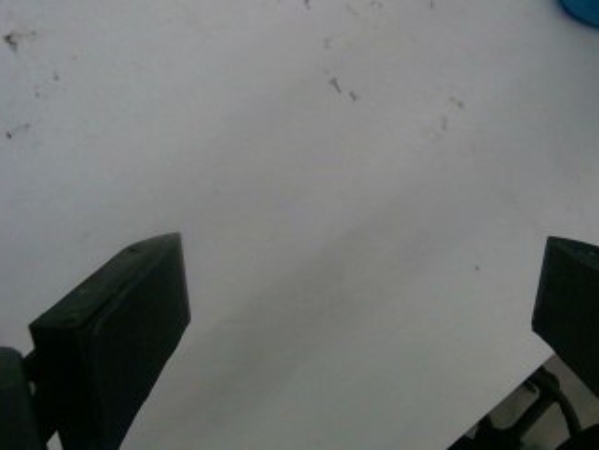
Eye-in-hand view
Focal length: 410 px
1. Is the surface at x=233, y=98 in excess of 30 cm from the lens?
Nope.
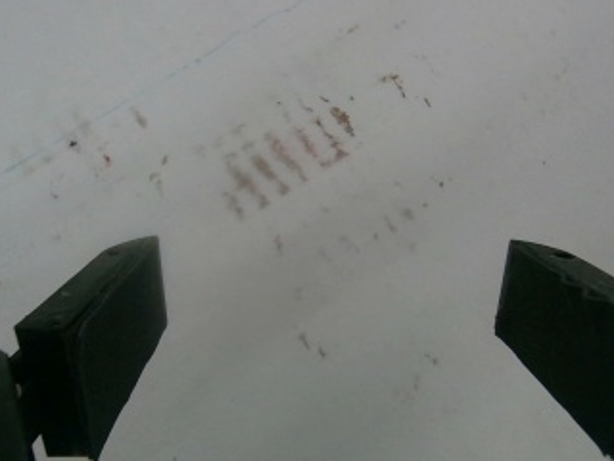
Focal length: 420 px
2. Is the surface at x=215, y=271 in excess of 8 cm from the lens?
Yep.
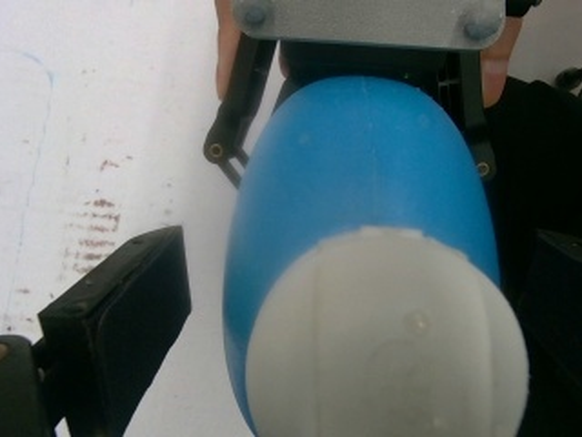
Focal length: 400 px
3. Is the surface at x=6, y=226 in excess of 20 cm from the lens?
Yep.
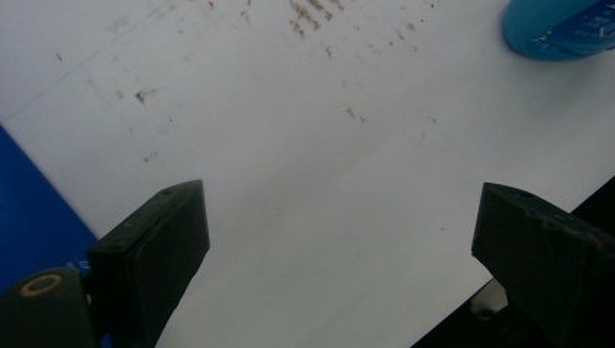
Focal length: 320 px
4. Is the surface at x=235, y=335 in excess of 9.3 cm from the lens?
Yep.
